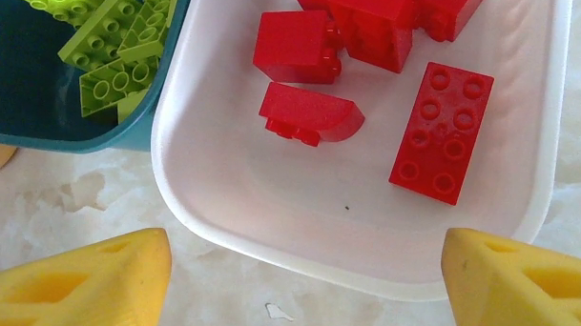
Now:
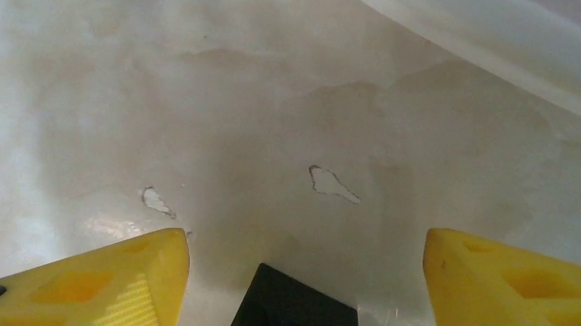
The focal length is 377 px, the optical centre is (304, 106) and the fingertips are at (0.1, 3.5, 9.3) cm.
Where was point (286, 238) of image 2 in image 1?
out of view
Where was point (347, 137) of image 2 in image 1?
[280, 283]
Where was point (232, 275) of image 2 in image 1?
out of view
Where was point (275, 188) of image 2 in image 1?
[250, 320]
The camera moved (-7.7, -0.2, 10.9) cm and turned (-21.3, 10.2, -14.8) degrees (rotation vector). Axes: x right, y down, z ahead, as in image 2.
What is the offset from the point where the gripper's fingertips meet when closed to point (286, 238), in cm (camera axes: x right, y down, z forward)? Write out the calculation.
Same point in image 1: out of view, so can't triangulate
Depth ≈ 10.9 cm
Right of the camera = (x - centre x) · depth / focal length = (286 - 304) · 10.9 / 377 = -0.5 cm
Down from the camera = (y - centre y) · depth / focal length = (238 - 106) · 10.9 / 377 = 3.8 cm
Offset = (right, down, depth) - fingertips = (-0.5, 3.8, 10.9) - (0.1, 3.5, 9.3) = (-0.6, 0.3, 1.6) cm
Between the fingers? maybe
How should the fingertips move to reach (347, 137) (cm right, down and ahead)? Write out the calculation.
Same point in image 1: (280, 283)
Lens distortion: small
Without the rotation = (280, 283) rotated by (21.3, -10.2, 14.8) degrees = (191, 116)
Shift in x = 191 - 347 = -156 px
Pixels from centre = 191 - 304 = -113 px
Depth = (focal length · move right - pixels from centre · move ahead) / shift = (377 · (-7.7) - (-113) · 10.9) / (-156) = (-2902.9 - (-1231.7)) / (-156) = -1671.2 / (-156) = 10.7 cm
Right of the camera = (x - centre x) · depth / focal length = (347 - 304) · 10.7 / 377 = 1.2 cm
Down from the camera = (y - centre y) · depth / focal length = (137 - 106) · 10.7 / 377 = 0.9 cm
Offset = (right, down, depth) - fingertips = (1.2, 0.9, 10.7) - (0.1, 3.5, 9.3) = (1.1, -2.6, 1.4) cm
Between the fingers? no
